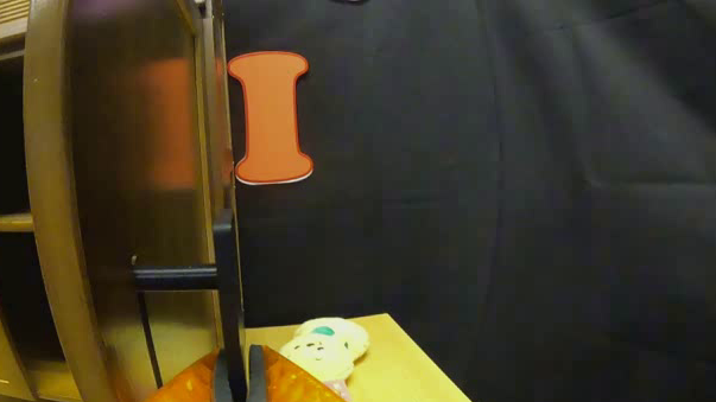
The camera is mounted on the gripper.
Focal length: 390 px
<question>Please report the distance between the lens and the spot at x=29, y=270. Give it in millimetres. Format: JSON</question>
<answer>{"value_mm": 362}</answer>
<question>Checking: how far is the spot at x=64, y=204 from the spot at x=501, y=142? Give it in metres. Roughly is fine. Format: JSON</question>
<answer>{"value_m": 0.94}</answer>
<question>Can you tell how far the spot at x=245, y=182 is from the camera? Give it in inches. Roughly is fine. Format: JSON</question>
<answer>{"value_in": 30}</answer>
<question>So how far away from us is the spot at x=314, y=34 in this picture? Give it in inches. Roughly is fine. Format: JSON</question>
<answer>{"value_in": 30}</answer>
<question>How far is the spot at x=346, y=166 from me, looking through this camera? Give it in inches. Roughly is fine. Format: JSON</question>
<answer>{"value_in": 32}</answer>
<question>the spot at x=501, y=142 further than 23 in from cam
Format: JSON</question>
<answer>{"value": true}</answer>
